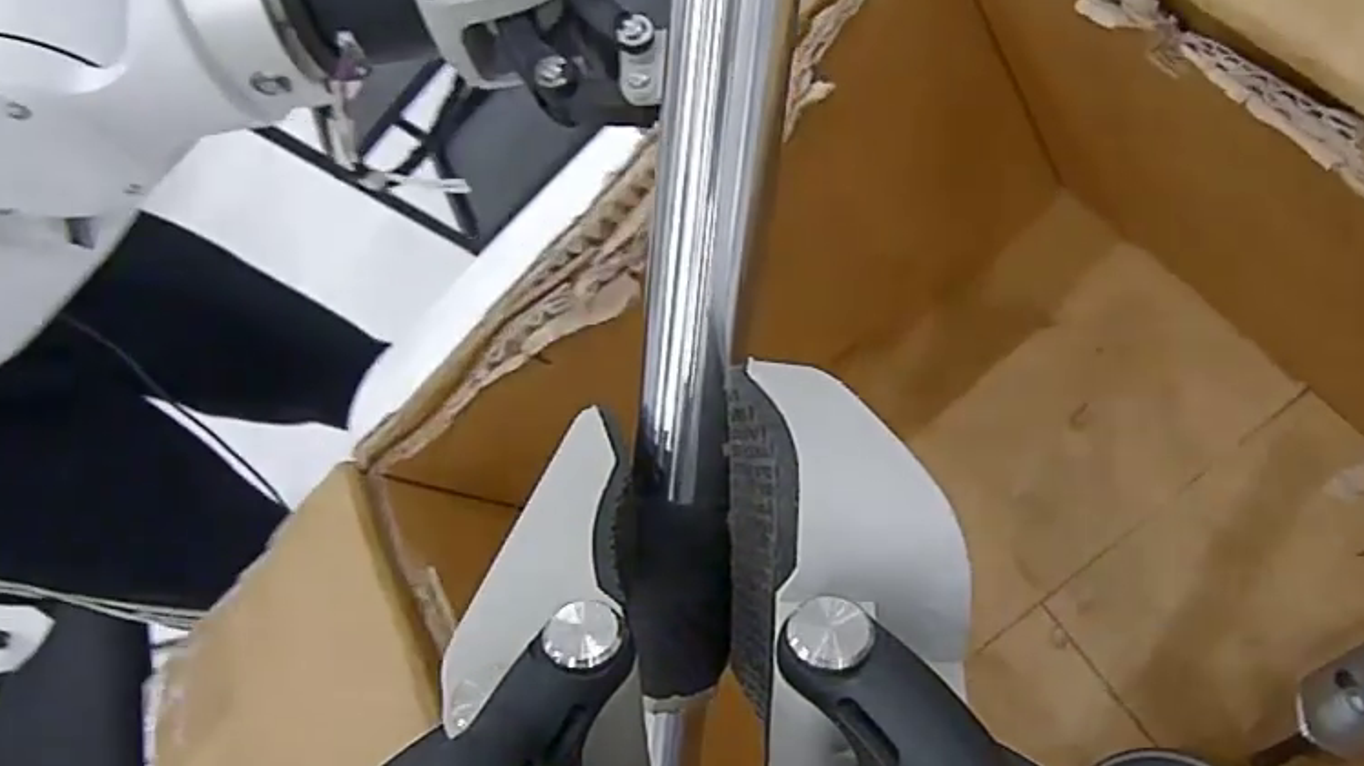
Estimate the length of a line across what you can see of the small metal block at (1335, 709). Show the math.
Real size ≈ 2.5 cm
Endpoints: (1313, 669), (1363, 758)
Size in pixels = √((1363 - 1313)² + (758 - 669)²) = 102 px
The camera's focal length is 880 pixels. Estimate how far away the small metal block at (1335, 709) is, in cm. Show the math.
Depth = focal length · real size / size in pixels = 880 · 2.5 / 102 = 21.6 cm
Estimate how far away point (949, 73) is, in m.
0.254
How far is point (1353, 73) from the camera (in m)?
0.144
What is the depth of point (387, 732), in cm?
21.3
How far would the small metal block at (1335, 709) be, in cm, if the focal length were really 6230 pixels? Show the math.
Depth = focal length · real size / size in pixels = 6230 · 2.5 / 102 = 152.7 cm
